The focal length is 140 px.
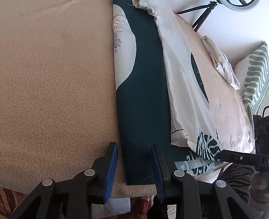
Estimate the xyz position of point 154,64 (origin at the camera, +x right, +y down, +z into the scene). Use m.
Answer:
(0.030, -0.068, 0.205)

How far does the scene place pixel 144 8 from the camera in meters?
0.263

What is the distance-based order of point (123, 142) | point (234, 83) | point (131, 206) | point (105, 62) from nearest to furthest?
point (123, 142), point (105, 62), point (131, 206), point (234, 83)

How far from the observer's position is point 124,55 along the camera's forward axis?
171mm

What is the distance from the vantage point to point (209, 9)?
0.454 m

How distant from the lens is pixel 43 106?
9.9cm

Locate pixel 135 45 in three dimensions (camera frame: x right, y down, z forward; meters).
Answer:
(0.002, -0.095, 0.197)

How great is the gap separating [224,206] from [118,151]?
98mm

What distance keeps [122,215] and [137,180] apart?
451 millimetres

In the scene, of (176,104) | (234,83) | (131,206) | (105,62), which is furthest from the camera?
(234,83)

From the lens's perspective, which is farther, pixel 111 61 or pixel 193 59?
pixel 193 59

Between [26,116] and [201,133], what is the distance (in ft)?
0.755

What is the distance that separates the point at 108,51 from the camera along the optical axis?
0.165 meters

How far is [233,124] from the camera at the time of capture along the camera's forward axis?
1.203 feet

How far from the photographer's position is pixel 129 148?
125 millimetres

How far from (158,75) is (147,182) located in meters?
0.141

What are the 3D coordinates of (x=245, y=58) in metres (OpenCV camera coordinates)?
(0.796, -0.360, 0.727)

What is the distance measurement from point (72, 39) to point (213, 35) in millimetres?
837

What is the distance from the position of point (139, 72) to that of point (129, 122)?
0.237 feet

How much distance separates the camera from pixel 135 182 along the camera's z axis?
0.374 feet

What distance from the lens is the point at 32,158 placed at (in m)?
0.080

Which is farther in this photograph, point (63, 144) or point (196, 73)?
point (196, 73)

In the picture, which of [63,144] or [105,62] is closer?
[63,144]
